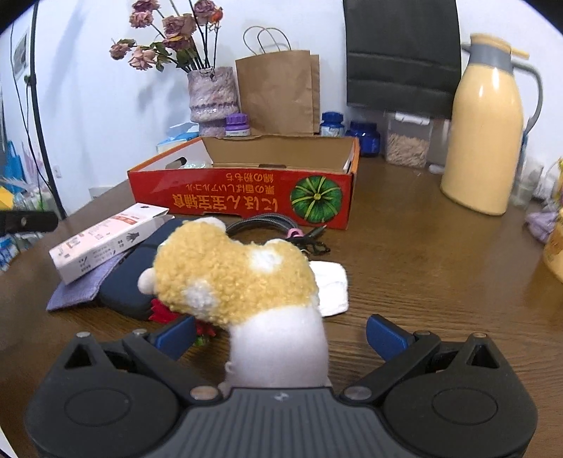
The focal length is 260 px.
<question>Which of the two, the spot at pixel (436,322) or the spot at pixel (135,236), is further from the camera?</question>
<answer>the spot at pixel (135,236)</answer>
<question>Which is at less depth: the spot at pixel (308,252) or the spot at pixel (343,59)?</question>
<answer>the spot at pixel (308,252)</answer>
<question>The spot at pixel (185,132) or the spot at pixel (222,437), which one's closer?</question>
<answer>the spot at pixel (222,437)</answer>
<question>So how far away from us is the spot at pixel (212,118) in this picture (cm)?</question>
<answer>about 58.7 centimeters</answer>
<question>What is the distance between the spot at pixel (436,322) and the spot at pixel (343,59), measured point to point (cm)?</question>
<answer>about 63.6 centimeters</answer>
<question>Q: distance between the spot at pixel (222,437) and the spot at pixel (135,236) (cm)?</question>
<answer>about 27.6 centimeters</answer>
